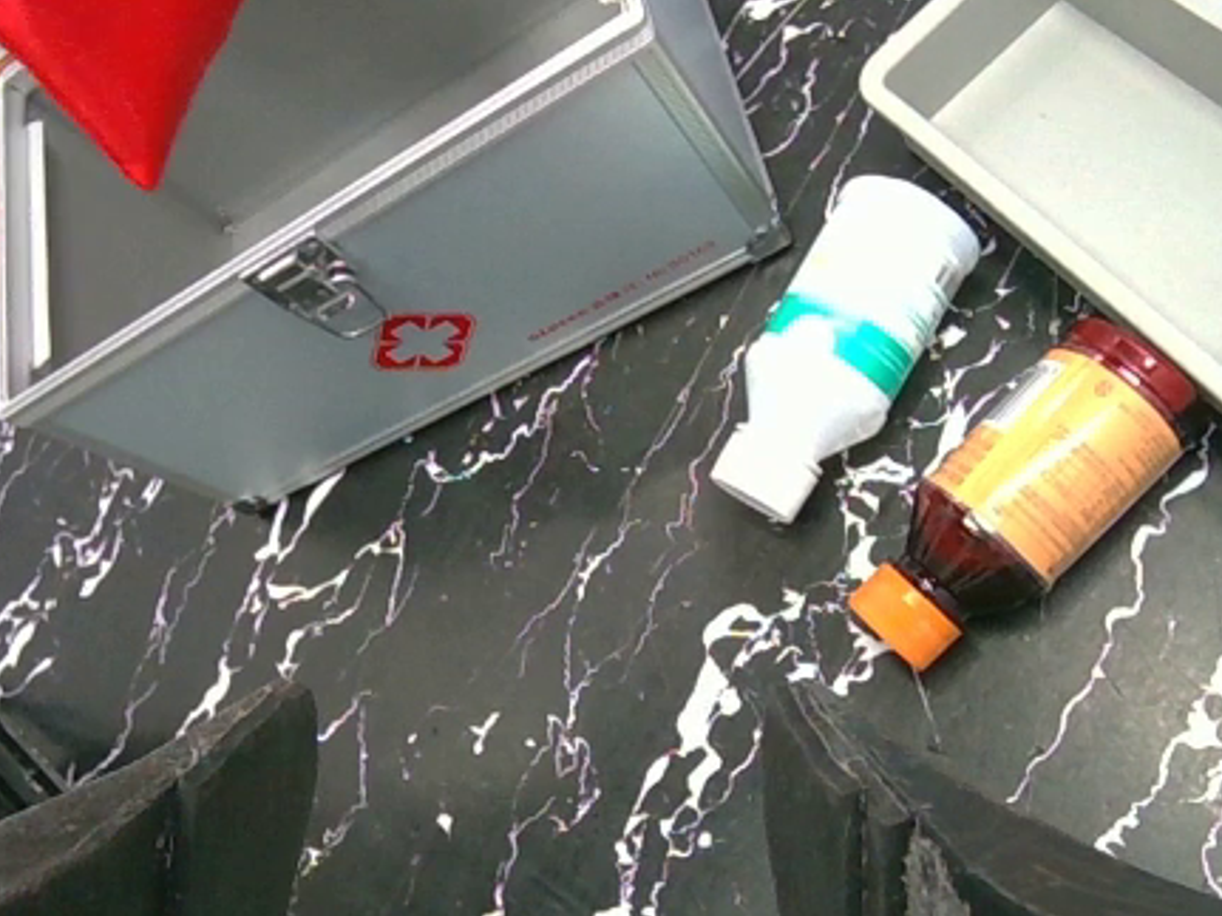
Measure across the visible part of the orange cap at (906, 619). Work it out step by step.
Physical size ~ 2.7 cm
Edges: (868, 581), (940, 654)
Apparent size = sqrt((940 - 868)**2 + (654 - 581)**2) = 103 px
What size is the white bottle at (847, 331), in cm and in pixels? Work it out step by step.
Physical size ~ 10.1 cm
Edges: (748, 501), (929, 193)
Apparent size = sqrt((929 - 748)**2 + (501 - 193)**2) = 357 px
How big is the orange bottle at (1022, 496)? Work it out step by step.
Physical size ~ 9.8 cm
Edges: (884, 638), (1162, 355)
Apparent size = sqrt((1162 - 884)**2 + (638 - 355)**2) = 397 px
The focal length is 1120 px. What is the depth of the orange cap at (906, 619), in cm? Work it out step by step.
Distance from the camera = focal length * physical size / apparent size = 1120 * 2.7 / 103 = 29.4 cm
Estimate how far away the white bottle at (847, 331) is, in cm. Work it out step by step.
Distance from the camera = focal length * physical size / apparent size = 1120 * 10.1 / 357 = 31.7 cm
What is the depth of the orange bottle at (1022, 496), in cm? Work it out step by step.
Distance from the camera = focal length * physical size / apparent size = 1120 * 9.8 / 397 = 27.6 cm
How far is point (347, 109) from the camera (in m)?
0.47
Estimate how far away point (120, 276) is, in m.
0.44
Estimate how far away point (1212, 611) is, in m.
0.29
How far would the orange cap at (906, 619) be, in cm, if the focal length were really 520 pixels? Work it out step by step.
Distance from the camera = focal length * physical size / apparent size = 520 * 2.7 / 103 = 13.6 cm
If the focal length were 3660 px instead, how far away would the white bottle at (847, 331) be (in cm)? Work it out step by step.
Distance from the camera = focal length * physical size / apparent size = 3660 * 10.1 / 357 = 103.5 cm
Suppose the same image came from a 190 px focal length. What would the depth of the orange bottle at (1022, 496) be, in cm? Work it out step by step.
Distance from the camera = focal length * physical size / apparent size = 190 * 9.8 / 397 = 4.7 cm
